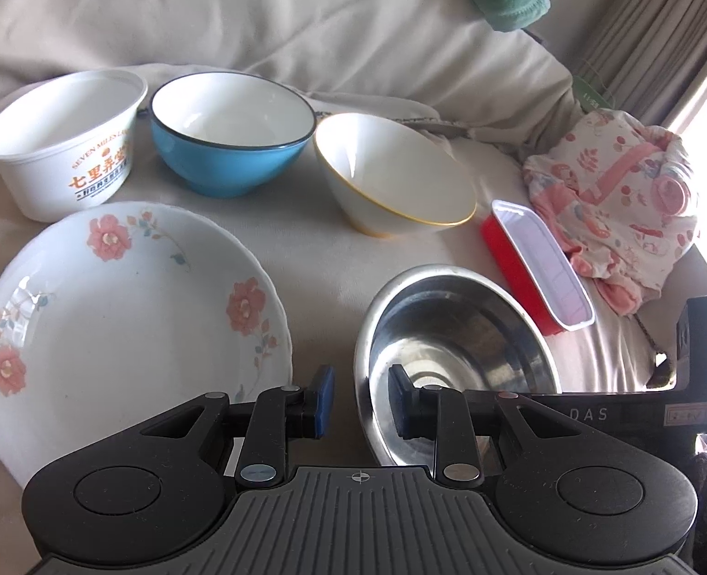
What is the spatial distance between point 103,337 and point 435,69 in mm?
611

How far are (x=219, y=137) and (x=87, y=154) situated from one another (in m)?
0.143

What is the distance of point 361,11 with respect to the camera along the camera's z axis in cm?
38.4

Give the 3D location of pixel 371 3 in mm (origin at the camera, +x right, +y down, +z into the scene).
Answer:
(24, -414, 378)

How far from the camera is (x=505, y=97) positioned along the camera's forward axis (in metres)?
0.602

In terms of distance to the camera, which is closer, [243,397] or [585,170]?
[243,397]

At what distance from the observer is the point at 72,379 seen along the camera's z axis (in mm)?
145

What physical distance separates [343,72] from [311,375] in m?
0.465

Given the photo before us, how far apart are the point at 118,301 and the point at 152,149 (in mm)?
172

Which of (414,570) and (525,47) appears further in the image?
(525,47)

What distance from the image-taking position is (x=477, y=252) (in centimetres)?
36.8

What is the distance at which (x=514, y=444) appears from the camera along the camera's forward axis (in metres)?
0.069

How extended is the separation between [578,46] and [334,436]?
1.336m

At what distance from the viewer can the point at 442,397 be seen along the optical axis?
0.094 metres

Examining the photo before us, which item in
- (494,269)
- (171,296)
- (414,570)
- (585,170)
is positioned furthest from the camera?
(585,170)

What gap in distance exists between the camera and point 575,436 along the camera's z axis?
0.064 metres

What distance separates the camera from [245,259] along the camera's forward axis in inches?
7.84

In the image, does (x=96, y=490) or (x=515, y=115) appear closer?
(x=96, y=490)

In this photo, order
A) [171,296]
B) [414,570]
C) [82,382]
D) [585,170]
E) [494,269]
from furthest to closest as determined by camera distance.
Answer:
[585,170], [494,269], [171,296], [82,382], [414,570]

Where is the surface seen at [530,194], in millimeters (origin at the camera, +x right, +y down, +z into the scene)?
(322, -169, 554)

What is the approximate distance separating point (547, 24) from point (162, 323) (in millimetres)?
1216

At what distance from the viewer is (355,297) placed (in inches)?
10.44

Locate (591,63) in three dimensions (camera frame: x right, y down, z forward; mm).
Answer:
(754, -716, 725)
